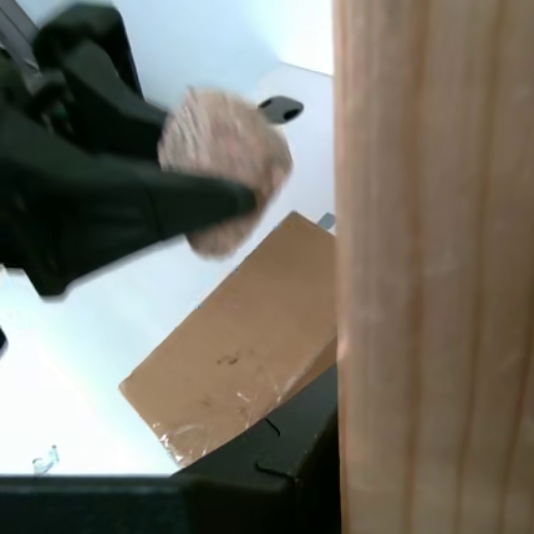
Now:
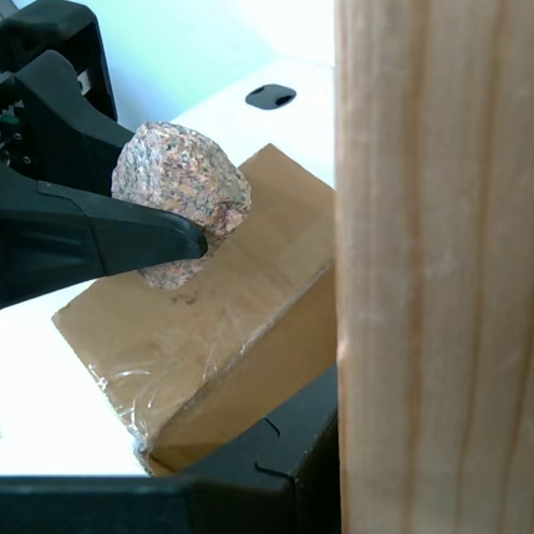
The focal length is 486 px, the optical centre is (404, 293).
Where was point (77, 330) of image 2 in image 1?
[140, 395]
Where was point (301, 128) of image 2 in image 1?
[310, 146]
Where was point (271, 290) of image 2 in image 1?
[301, 345]
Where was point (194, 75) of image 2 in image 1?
[199, 78]
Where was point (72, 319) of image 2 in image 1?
[136, 386]
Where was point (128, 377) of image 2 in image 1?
[186, 432]
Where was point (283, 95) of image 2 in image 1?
[290, 108]
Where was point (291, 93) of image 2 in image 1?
[299, 107]
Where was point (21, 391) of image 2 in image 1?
[72, 415]
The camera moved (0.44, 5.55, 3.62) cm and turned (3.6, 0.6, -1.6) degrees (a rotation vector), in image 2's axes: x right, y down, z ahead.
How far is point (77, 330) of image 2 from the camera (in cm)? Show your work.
Same point in image 1: (140, 395)
Lens distortion: small
Corrected for the turn = (140, 395) rotated by (-3.6, -0.6, 1.6) degrees = (126, 420)
Disparity in y = 420 - 330 = 90 px
Pixels from centre = 420 - 293 = 127 px
Depth = (focal length * move down - pixels from centre * move ahead) / disparity = (486 * 5.55 - 127 * 3.62) / 90 = (2697.3 - 459.74) / 90 = 2237.56 / 90 = 24.9 cm
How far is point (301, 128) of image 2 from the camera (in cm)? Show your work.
Same point in image 1: (310, 146)
Lens distortion: small
Corrected for the turn = (310, 146) rotated by (-3.6, -0.6, 1.6) degrees = (310, 176)
Disparity in y = 176 - 128 = 48 px
Pixels from centre = 176 - 293 = -117 px
Depth = (focal length * move down - pixels from centre * move ahead) / disparity = (486 * 5.55 - (-117) * 3.62) / 48 = (2697.3 - (-423.54)) / 48 = 3120.84 / 48 = 65.0 cm
